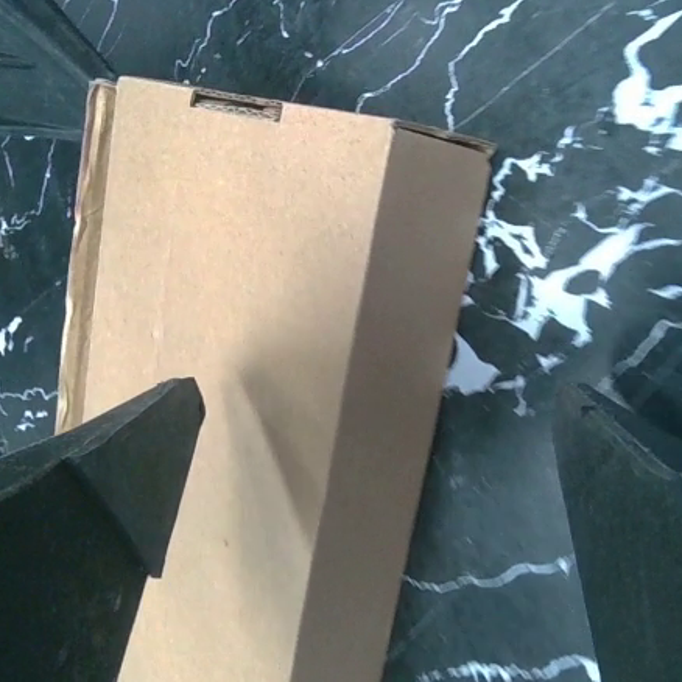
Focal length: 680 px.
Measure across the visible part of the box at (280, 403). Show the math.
Physical size ≈ 11.3 cm
Endpoints: (61, 368), (433, 428)
Size in pixels = √((433 − 61)² + (428 − 368)²) = 377 px
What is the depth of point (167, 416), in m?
0.129
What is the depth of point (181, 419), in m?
0.138
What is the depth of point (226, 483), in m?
0.169
